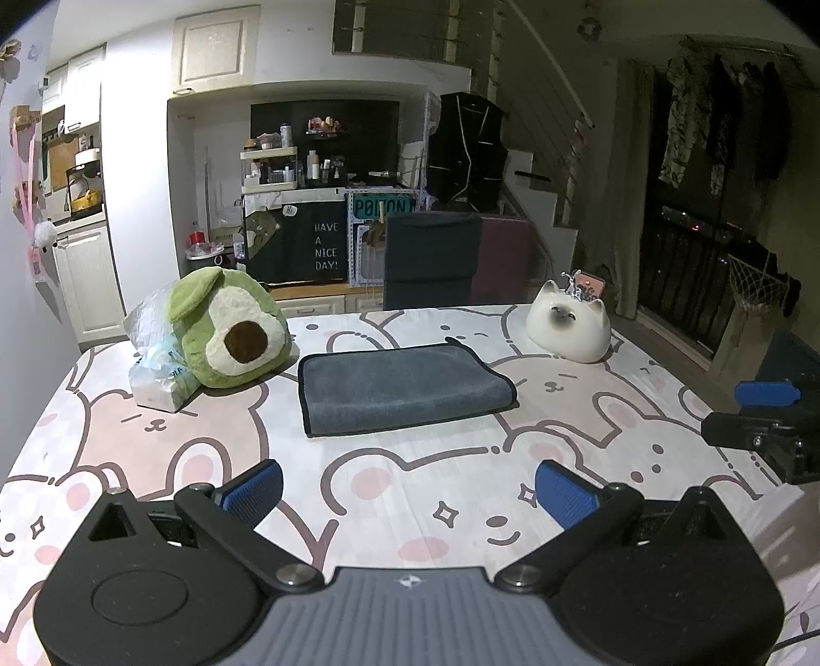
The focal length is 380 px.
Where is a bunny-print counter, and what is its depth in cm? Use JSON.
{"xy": [410, 487], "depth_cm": 41.7}
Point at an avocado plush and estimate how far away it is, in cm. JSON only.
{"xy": [231, 328], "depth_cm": 51.7}
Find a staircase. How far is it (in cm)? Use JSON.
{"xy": [554, 205], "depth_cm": 225.1}
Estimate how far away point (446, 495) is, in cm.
41.1
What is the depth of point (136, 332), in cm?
44.6
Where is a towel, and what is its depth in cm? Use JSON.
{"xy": [405, 387], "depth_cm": 55.7}
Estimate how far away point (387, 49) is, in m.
1.519
